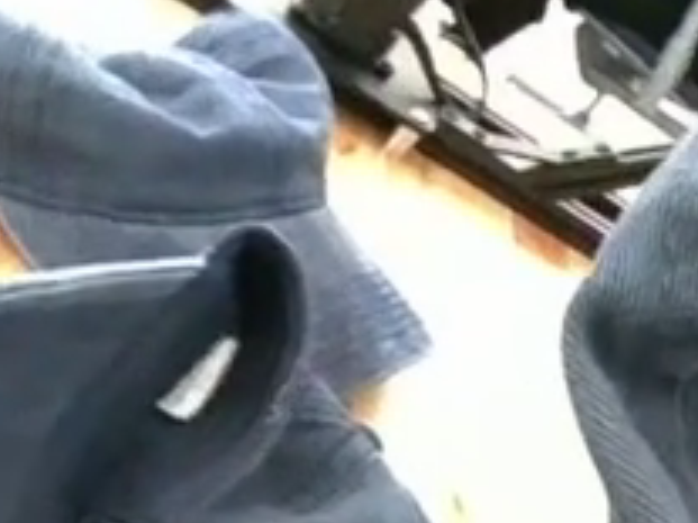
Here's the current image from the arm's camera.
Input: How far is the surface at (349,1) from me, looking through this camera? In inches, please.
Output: 24.8
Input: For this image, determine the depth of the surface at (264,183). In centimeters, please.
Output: 43.4
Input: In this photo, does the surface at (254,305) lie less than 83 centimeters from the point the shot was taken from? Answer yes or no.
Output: yes
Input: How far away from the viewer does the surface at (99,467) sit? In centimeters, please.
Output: 31.5
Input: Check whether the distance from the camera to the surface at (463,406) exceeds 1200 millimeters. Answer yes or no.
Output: no
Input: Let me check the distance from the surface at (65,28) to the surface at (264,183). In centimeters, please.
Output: 17.7
